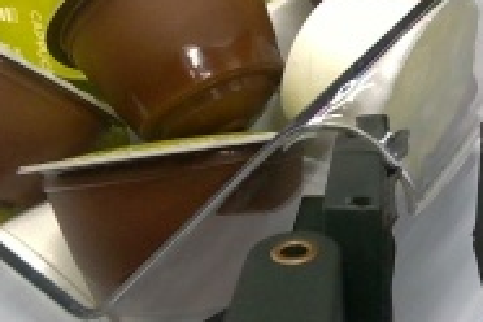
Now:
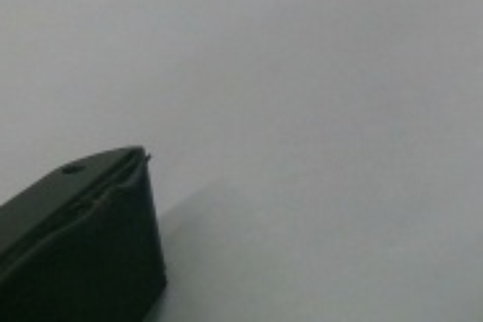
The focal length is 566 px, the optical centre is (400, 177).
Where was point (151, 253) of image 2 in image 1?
on the gripper
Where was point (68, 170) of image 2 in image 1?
on the gripper
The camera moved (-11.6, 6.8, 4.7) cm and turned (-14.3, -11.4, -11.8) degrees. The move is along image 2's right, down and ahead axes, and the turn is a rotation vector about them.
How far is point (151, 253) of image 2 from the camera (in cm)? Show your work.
Same point in image 1: it moves with the camera, so can't triangulate
Depth by eye: about 8.3 cm
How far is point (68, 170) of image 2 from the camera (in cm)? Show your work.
Same point in image 1: it moves with the camera, so can't triangulate
Depth by eye: about 7.8 cm
